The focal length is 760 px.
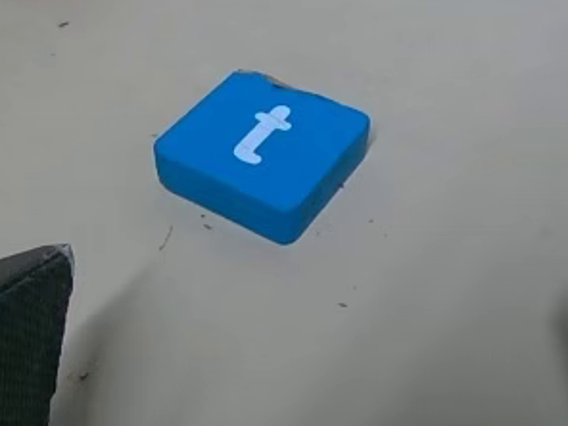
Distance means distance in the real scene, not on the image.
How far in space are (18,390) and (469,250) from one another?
0.271 ft

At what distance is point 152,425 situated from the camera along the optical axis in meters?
0.108

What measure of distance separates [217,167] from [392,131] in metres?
0.042

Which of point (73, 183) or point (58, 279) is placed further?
point (73, 183)

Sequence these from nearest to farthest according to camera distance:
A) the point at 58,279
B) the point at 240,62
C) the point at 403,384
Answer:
the point at 58,279 < the point at 403,384 < the point at 240,62

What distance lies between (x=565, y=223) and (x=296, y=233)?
0.163ft

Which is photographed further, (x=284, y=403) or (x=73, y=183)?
(x=73, y=183)

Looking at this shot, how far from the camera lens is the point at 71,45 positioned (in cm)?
17.6

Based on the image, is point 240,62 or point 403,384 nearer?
point 403,384

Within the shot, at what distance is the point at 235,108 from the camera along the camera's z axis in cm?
14.2

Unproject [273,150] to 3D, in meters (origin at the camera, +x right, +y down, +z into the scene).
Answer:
(-0.002, -0.011, 0.134)

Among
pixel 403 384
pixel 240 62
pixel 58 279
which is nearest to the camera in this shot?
pixel 58 279

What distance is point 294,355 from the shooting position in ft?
0.384

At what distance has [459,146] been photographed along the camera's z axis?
6.03 inches

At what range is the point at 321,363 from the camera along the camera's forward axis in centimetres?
11.6

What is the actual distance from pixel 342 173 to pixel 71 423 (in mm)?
64

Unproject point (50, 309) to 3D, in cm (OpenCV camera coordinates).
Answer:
(-2.7, 1.1, 8.8)

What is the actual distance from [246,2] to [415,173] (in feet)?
0.238

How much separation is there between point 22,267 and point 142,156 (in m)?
0.065

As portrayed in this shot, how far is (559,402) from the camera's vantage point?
11.2 centimetres

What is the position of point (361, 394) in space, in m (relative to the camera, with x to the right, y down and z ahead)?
(0.011, 0.027, 0.113)

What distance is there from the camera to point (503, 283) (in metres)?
0.129

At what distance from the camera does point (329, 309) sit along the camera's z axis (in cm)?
12.3
